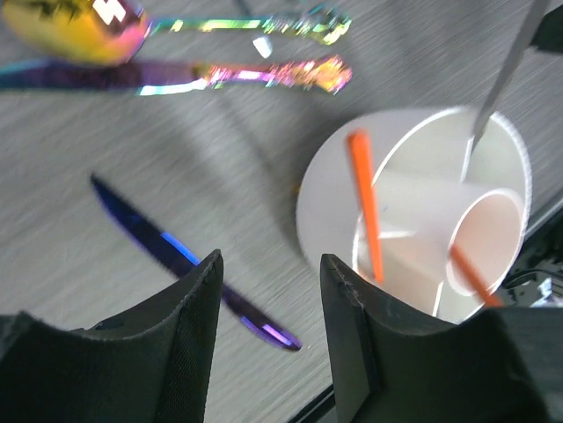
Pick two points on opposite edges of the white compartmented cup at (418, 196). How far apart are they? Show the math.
True size ≈ 13.7 cm
Edge pixels: (314, 157), (523, 236)
Size in the image = √((523 - 314)² + (236 - 157)²) = 223 px
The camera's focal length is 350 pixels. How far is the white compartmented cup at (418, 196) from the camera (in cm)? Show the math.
Depth = focal length · true size / size in the image = 350 · 13.7 / 223 = 21.5 cm
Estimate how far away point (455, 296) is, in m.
0.229
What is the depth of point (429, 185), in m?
0.211
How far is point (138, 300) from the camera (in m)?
0.239
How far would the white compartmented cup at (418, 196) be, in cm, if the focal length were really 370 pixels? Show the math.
Depth = focal length · true size / size in the image = 370 · 13.7 / 223 = 22.7 cm
